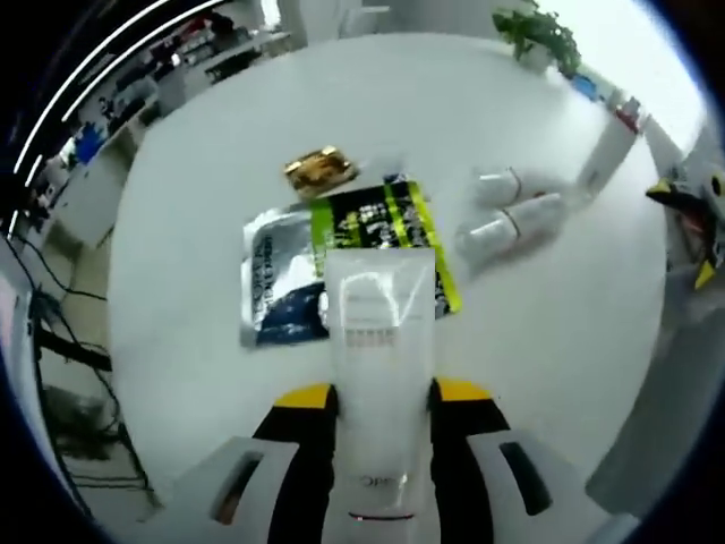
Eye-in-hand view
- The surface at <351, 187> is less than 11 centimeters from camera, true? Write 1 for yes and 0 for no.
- 0
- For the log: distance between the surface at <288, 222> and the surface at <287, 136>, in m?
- Looks like 0.158 meters.
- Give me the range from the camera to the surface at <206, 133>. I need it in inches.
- Approximately 12.5 inches.
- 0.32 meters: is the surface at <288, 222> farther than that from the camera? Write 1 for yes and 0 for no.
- 0
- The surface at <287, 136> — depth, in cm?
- Roughly 26.8 centimeters from the viewpoint.
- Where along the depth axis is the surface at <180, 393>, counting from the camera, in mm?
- Roughly 137 millimeters.
